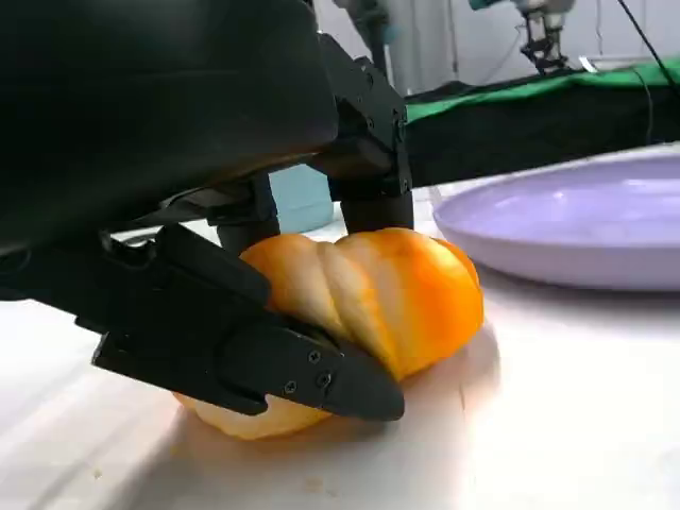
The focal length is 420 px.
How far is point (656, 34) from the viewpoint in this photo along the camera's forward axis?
1.694 meters

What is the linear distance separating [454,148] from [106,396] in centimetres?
70.0

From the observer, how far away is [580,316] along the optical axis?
0.159 metres

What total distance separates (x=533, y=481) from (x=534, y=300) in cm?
9.8

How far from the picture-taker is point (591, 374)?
125 mm

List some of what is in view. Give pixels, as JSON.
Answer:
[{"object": "orange-and-cream striped bread", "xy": [372, 292]}]

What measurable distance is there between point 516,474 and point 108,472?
11.6 centimetres

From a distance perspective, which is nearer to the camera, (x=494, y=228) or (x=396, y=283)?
(x=396, y=283)

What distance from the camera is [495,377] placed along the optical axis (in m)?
0.134

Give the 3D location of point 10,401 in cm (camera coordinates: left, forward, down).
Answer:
(14.7, 18.1, 6.4)

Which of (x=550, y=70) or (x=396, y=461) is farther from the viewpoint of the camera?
(x=550, y=70)

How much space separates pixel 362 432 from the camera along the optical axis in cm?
12.1

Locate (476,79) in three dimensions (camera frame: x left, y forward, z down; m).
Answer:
(-0.586, 1.867, -0.799)

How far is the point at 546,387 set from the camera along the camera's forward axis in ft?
0.406

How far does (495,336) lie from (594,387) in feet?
0.135

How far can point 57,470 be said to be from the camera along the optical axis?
0.130 metres

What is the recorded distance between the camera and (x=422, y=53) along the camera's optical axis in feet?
6.038

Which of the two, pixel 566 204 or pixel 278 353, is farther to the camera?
pixel 566 204
